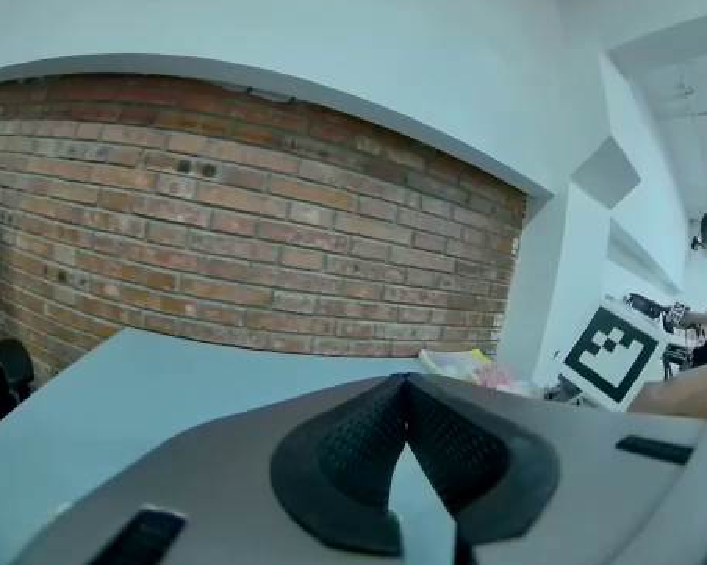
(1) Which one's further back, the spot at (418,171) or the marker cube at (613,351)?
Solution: The spot at (418,171) is deeper.
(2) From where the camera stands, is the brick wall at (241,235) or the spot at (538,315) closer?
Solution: The brick wall at (241,235), by the look of it.
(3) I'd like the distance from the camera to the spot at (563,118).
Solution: That's 54.7cm.
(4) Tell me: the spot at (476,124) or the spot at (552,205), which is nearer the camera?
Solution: That would be the spot at (476,124).
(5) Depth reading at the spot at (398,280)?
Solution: Somewhere near 70.0cm.
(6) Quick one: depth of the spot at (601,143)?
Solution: 42.2cm from the camera.
